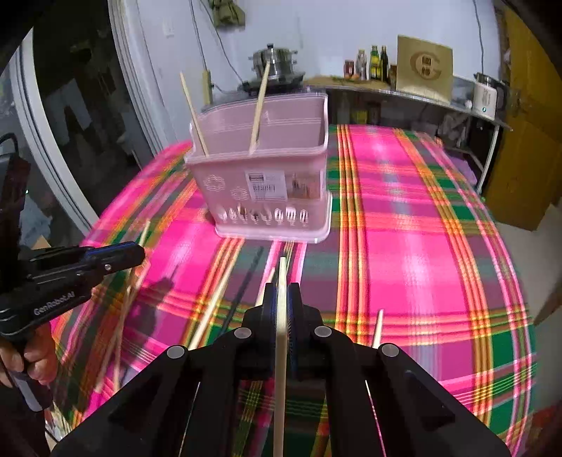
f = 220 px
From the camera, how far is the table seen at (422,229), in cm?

22.5 cm

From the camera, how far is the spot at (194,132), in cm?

21.0 cm

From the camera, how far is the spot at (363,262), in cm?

21.1 cm

